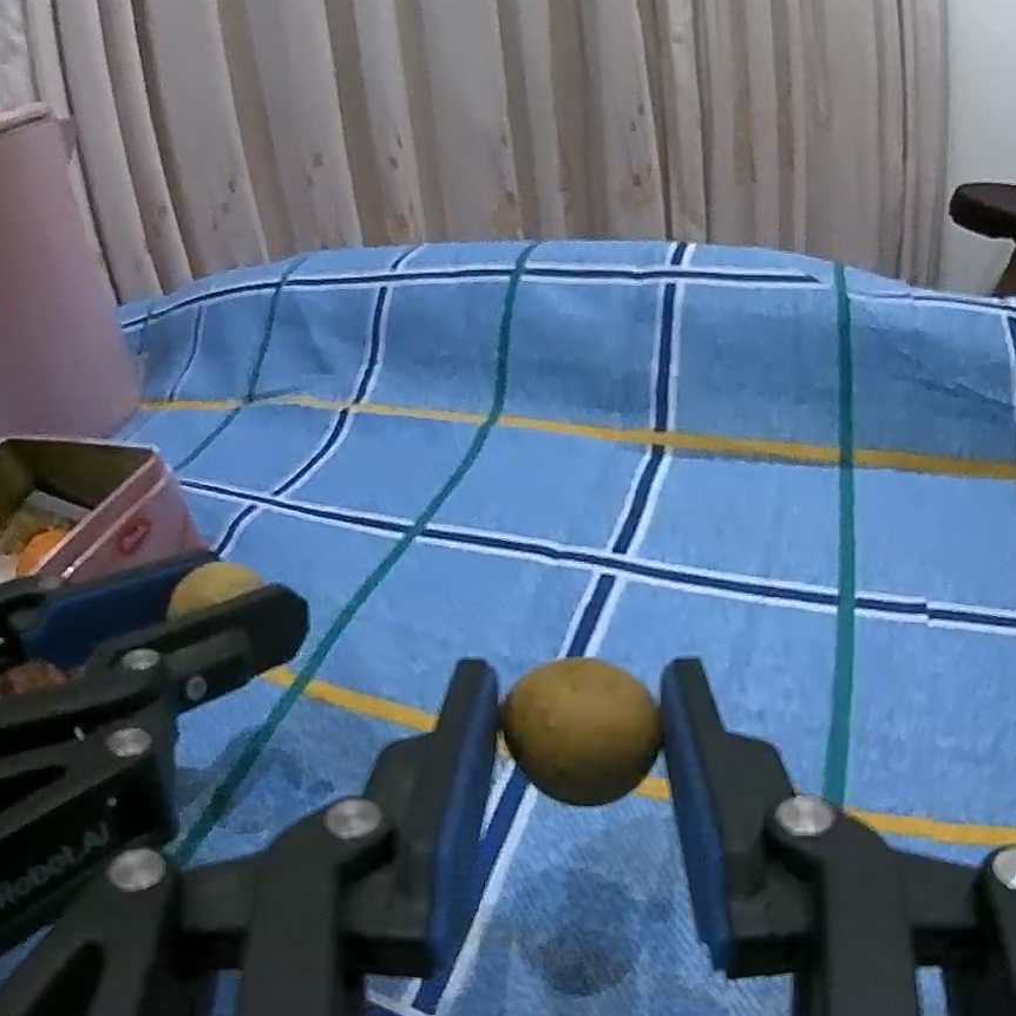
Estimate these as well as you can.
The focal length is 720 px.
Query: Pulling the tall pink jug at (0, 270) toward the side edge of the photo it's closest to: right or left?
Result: left
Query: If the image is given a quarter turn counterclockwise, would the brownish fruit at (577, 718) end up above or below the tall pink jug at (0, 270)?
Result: above
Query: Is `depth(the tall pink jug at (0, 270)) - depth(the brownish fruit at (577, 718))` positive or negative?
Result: positive
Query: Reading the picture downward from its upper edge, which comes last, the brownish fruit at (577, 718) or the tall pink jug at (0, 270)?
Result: the brownish fruit
